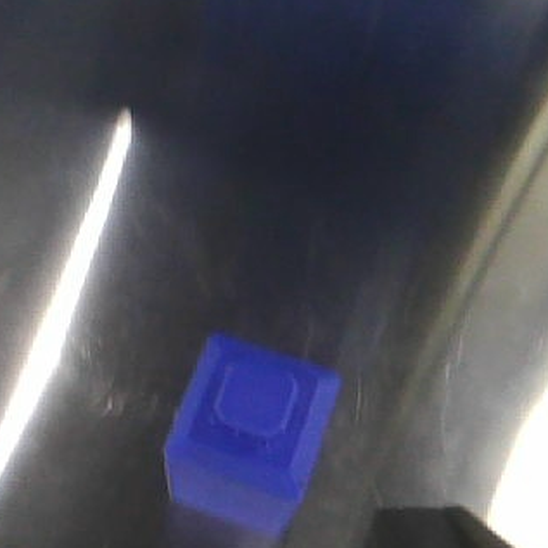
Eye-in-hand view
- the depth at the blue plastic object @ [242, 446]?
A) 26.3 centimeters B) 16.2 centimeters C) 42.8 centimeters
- A
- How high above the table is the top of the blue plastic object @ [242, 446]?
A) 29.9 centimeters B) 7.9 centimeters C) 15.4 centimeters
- B
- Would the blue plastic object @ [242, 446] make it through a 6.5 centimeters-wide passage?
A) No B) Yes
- B
